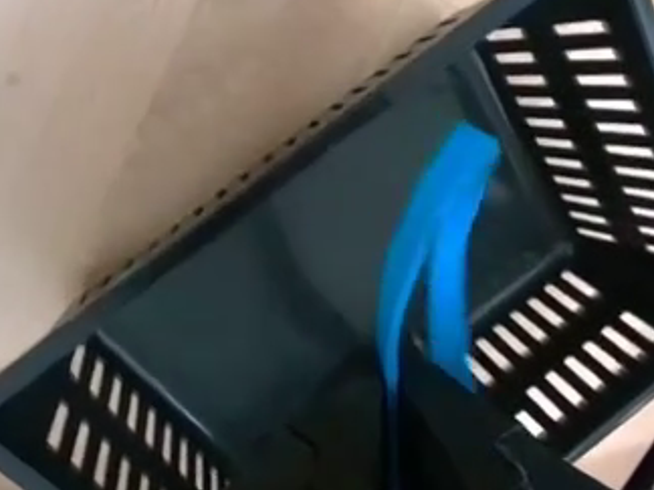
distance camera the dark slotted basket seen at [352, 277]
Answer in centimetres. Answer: 19.2
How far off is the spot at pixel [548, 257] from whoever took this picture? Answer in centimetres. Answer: 20.5
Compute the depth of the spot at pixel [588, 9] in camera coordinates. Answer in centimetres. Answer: 13.8
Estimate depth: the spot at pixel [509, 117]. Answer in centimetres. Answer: 18.7
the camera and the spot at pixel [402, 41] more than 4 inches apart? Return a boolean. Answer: true
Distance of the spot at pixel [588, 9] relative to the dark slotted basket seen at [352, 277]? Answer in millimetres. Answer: 93
